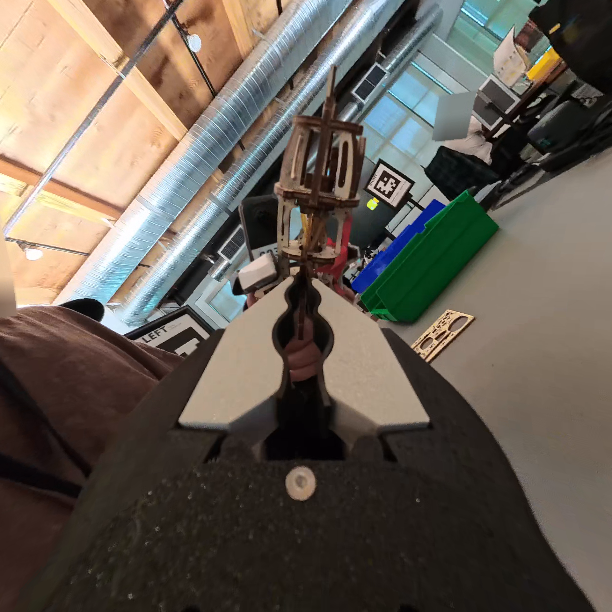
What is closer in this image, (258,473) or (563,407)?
(258,473)

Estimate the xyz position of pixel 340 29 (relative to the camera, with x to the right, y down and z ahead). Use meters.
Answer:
(0.462, -3.736, 3.465)

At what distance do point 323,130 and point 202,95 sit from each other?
154.98 inches

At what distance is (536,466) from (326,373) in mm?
178

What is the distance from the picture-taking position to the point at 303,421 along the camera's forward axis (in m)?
0.271

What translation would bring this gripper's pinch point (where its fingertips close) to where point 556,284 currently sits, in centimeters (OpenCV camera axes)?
(25.9, -0.7, 11.3)

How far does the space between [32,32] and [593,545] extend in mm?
3226

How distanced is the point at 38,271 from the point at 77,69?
2129mm

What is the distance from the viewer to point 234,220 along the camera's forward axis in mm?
4730

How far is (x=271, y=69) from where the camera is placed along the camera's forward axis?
2700 millimetres

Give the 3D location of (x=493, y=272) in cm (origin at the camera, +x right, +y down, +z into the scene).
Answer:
(29.6, -5.4, 40.6)

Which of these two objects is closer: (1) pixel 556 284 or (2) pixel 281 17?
(1) pixel 556 284

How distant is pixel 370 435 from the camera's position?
0.064m

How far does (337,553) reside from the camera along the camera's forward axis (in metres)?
0.041

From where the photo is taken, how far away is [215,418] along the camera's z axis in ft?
0.214

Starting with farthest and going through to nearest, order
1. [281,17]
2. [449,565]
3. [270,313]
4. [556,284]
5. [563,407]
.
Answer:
[281,17], [556,284], [563,407], [270,313], [449,565]

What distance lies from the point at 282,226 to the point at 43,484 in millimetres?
266

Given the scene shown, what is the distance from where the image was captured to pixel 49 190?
2229mm

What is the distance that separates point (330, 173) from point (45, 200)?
3171 millimetres

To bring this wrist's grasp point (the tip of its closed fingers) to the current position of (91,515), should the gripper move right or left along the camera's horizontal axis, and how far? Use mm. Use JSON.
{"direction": "left", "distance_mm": 40}

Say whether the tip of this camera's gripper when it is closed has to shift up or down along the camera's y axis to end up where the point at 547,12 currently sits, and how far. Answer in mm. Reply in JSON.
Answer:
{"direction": "up", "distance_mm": 1400}

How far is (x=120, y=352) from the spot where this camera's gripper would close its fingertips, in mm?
319

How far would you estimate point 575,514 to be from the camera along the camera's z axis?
0.130 meters

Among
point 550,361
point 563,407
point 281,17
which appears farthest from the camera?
point 281,17

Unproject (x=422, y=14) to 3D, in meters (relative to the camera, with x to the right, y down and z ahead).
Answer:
(1.939, -4.864, 4.284)

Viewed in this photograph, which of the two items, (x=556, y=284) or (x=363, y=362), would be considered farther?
(x=556, y=284)

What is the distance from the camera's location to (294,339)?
0.228m
